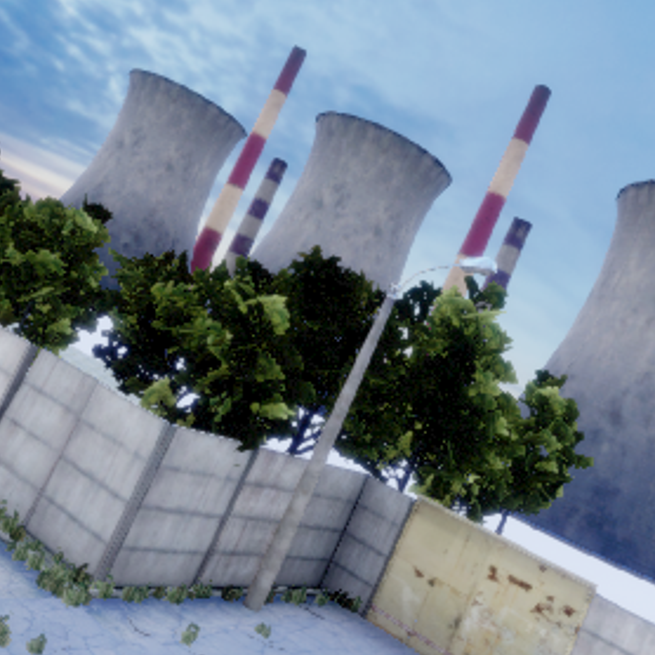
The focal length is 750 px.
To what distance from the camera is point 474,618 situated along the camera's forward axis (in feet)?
66.9

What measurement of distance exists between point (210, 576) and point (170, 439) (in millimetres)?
4544

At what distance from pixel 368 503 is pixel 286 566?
3185 millimetres

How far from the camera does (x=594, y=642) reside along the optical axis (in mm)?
18487

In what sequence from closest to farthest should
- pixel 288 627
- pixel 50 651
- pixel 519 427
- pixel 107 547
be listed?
pixel 50 651
pixel 107 547
pixel 288 627
pixel 519 427

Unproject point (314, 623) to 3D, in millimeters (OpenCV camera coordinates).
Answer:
(-244, 7813, 19985)

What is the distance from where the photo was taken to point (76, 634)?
46.6ft

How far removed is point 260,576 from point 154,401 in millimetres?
5150

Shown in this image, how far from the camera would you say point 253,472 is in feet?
63.3

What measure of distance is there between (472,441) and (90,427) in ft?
42.0

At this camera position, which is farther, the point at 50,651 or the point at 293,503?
the point at 293,503

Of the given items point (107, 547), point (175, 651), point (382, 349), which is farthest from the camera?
point (382, 349)

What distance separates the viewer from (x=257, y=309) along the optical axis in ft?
63.5

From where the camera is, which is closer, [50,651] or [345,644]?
[50,651]

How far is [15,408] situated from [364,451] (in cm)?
953

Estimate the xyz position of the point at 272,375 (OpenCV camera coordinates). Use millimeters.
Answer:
(-1335, 1277, 19924)

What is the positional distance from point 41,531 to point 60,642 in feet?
15.6

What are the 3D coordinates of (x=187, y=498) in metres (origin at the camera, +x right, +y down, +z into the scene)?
(-3.12, 3.94, 17.79)

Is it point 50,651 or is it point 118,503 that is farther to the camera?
point 118,503

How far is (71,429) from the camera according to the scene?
61.1 feet

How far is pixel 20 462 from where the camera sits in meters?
19.1

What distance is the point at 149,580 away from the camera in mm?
17712

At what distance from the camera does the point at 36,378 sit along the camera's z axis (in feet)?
65.5
